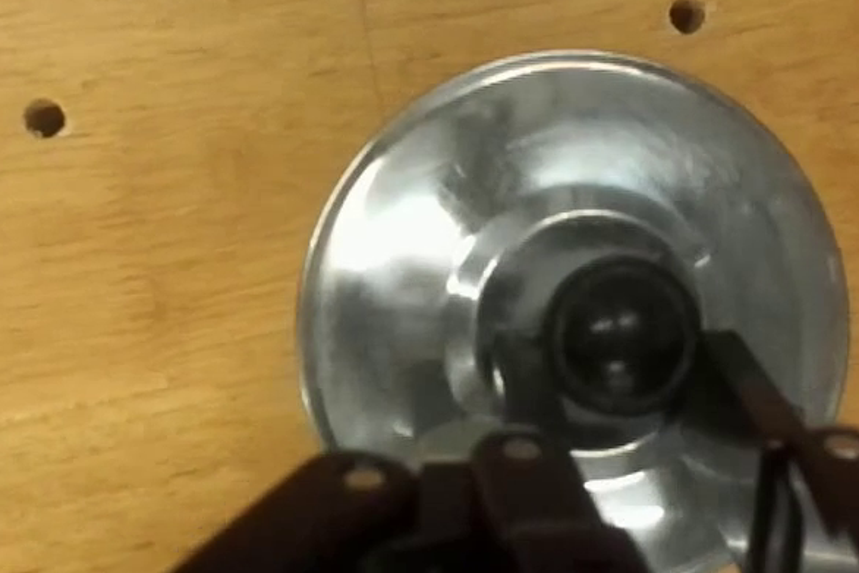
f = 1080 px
camera depth of the black knob	17 cm
the silver lid observed depth	19 cm
